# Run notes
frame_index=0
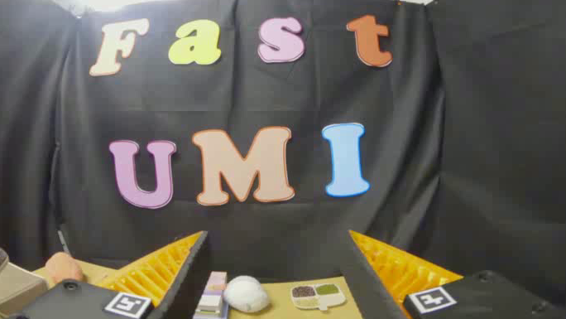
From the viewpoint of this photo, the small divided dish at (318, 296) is 78 centimeters away.
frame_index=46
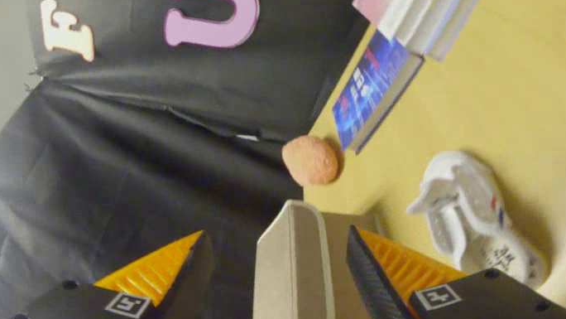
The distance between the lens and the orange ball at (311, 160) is 66 centimeters.
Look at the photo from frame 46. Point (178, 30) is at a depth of 77 centimeters.
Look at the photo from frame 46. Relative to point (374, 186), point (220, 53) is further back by 34 centimeters.
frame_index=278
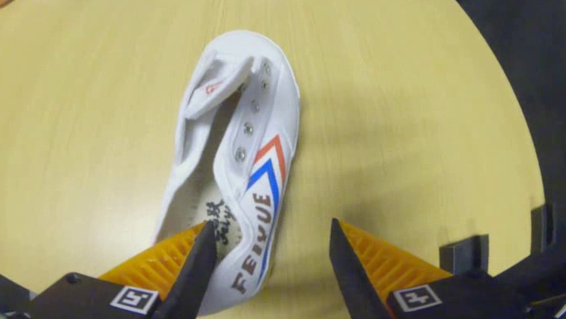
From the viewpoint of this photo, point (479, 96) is 31 centimeters away.
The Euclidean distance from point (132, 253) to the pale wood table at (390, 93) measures 33 centimeters.
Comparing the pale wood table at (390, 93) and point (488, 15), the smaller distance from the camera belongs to the pale wood table at (390, 93).
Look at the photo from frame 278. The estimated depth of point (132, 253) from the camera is 20 centimeters.
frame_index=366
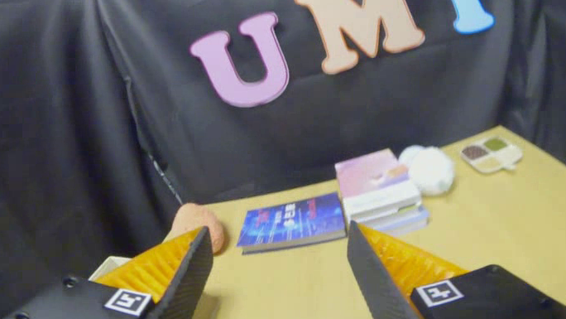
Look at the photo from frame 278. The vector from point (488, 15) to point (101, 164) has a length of 98 centimeters.
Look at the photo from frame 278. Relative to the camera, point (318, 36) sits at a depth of 30 centimeters.
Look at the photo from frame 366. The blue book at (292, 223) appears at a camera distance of 66 centimeters.
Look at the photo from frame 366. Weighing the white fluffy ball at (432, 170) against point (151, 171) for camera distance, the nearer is the white fluffy ball at (432, 170).
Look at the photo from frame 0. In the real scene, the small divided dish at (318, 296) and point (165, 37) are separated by 134 centimeters, point to point.
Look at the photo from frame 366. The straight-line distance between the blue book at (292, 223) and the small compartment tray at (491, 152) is 61 centimeters.
